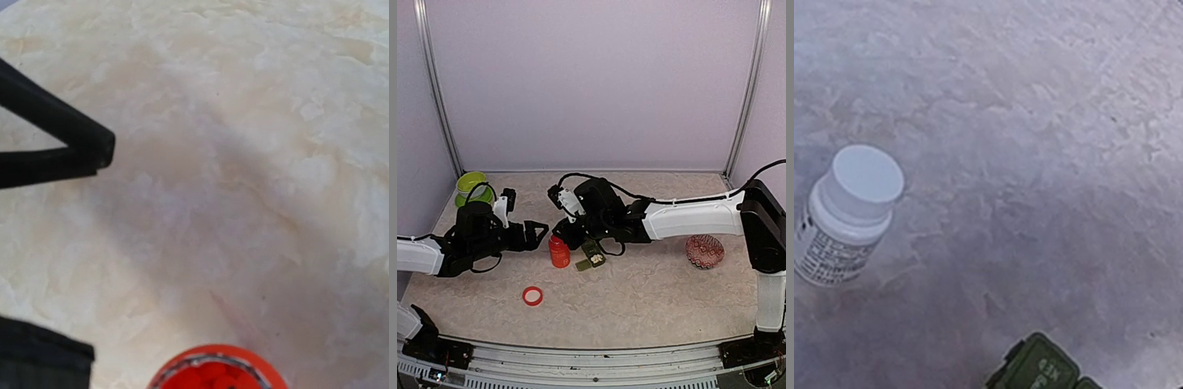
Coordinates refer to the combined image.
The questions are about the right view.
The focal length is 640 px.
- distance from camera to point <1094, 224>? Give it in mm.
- 391 millimetres
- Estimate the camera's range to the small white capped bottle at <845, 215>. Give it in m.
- 0.23 metres
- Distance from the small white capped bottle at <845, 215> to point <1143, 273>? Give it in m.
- 0.22 metres
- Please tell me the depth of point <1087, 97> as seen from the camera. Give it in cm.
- 49 centimetres
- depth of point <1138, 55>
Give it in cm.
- 60 centimetres
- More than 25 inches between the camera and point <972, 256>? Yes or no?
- no
